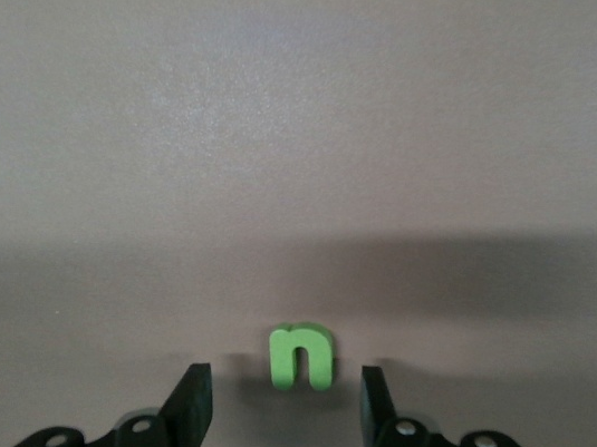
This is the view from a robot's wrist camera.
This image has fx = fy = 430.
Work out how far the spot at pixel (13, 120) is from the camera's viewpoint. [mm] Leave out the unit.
178
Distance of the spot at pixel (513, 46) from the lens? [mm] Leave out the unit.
148
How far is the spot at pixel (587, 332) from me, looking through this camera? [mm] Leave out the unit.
152
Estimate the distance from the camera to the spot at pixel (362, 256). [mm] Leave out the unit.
162
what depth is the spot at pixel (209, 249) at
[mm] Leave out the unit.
171
